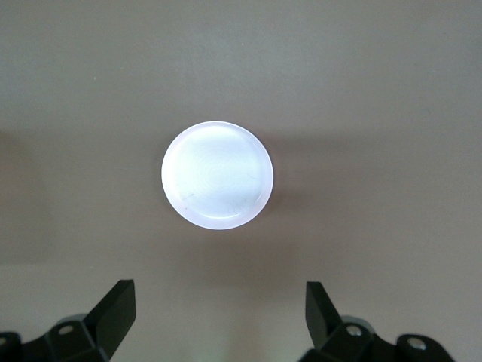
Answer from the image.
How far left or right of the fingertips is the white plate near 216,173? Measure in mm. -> Left: 31 mm
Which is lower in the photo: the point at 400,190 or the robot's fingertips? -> The robot's fingertips
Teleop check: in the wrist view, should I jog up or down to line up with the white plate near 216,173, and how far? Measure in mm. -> Up: 36 mm
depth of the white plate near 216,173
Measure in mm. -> Around 495 mm
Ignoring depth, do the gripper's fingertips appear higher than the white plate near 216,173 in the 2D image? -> No
